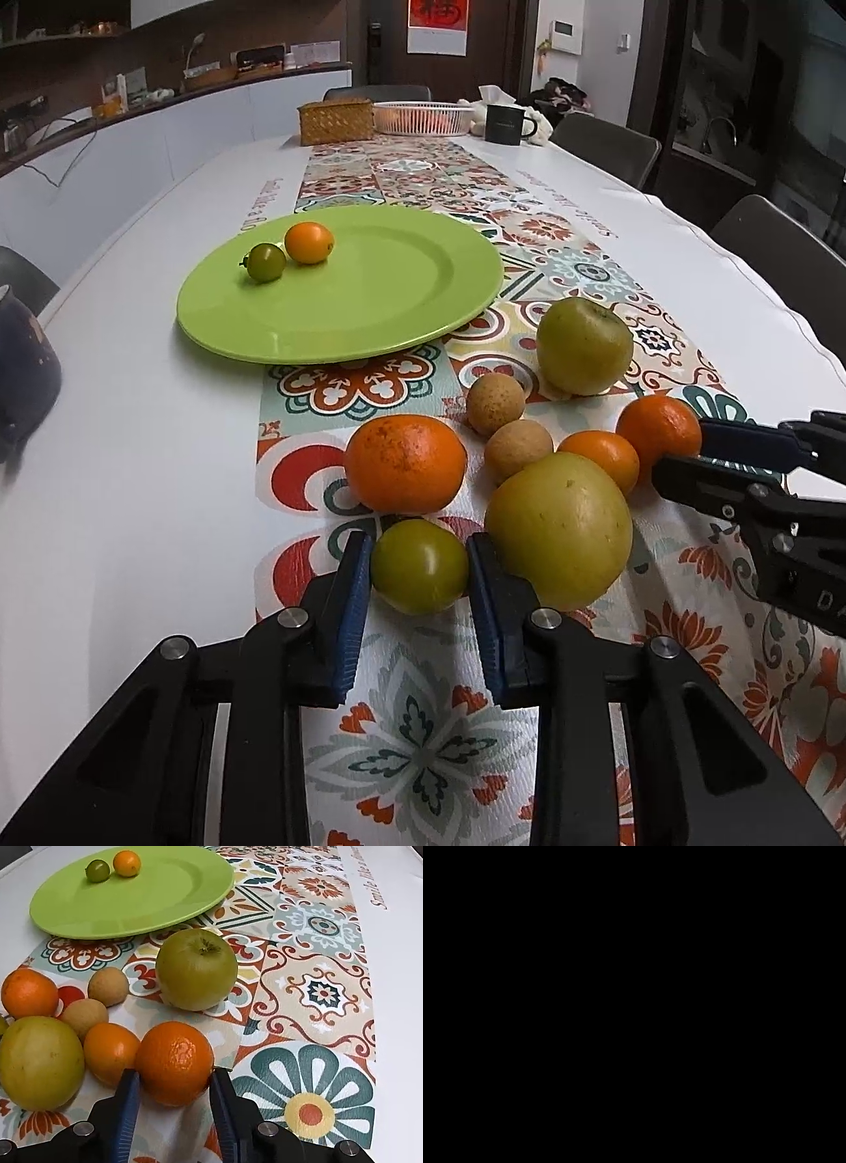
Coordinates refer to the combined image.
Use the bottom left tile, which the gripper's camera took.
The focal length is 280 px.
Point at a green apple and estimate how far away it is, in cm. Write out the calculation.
Position in the image: (197, 970)
Edge pixels: (155, 970), (238, 970)
Apparent size = 238 - 155 = 83 px
Actual size: about 4.7 cm
Depth = focal length * actual size / apparent size = 280 * 4.7 / 83 = 15.9 cm
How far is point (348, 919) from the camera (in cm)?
24.0
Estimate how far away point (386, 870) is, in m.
0.34
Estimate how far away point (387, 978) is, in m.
0.19
